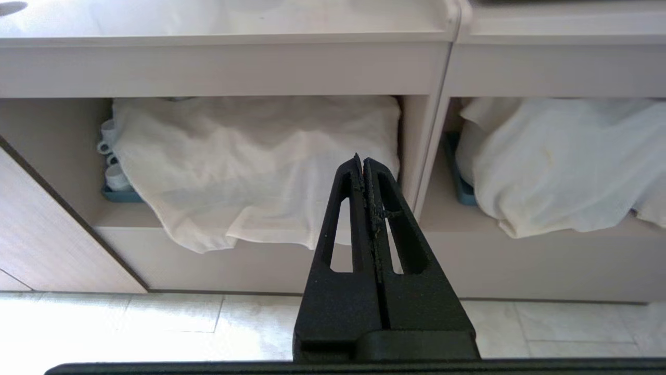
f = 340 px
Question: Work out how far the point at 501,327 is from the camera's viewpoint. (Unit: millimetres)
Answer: 1054 mm

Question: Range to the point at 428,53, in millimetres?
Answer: 488 mm

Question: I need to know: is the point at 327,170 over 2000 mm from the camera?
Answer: no

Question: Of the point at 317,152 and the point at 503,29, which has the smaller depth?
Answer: the point at 503,29

